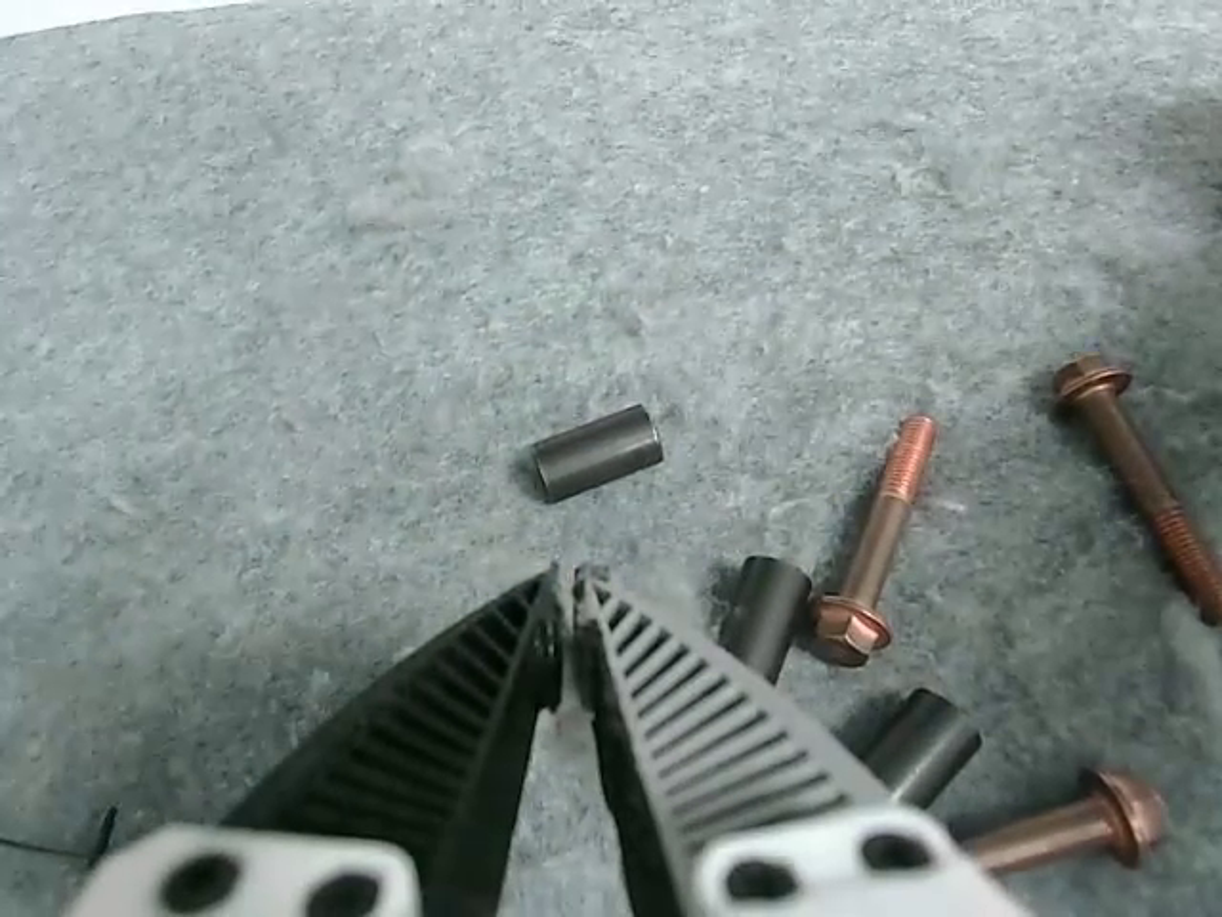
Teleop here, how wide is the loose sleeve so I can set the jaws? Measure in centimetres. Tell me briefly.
Maybe 1.7 cm.

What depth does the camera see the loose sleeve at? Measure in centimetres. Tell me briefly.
About 22.7 cm from the camera.

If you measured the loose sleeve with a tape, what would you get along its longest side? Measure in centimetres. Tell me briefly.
Looks like 3.4 cm.

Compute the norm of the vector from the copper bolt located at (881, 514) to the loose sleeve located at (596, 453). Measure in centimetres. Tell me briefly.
Around 7.4 cm, point to point.

